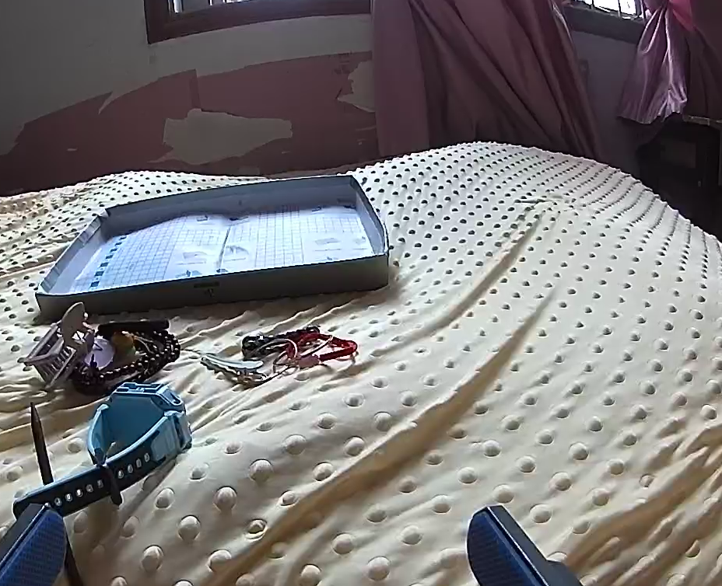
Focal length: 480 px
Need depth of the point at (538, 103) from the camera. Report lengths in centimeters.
113.4 cm
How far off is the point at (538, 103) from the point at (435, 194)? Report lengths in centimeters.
75.5 cm
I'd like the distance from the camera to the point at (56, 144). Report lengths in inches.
50.2 in
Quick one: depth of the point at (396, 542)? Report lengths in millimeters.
192 mm
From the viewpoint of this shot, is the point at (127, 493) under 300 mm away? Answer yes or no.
Yes
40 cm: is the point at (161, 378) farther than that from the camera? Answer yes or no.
No
